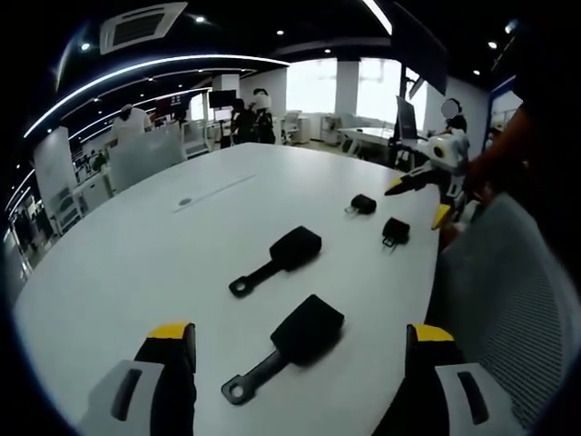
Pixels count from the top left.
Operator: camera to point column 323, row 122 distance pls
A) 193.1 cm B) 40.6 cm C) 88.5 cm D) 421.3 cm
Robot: D
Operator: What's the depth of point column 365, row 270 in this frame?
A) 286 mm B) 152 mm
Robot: A
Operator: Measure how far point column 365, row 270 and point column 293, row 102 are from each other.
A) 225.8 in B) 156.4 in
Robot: A
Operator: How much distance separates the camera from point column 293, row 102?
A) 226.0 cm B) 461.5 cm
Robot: B
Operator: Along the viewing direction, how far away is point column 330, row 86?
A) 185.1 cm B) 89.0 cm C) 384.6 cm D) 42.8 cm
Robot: C
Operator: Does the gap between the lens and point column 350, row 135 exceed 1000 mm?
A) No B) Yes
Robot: B
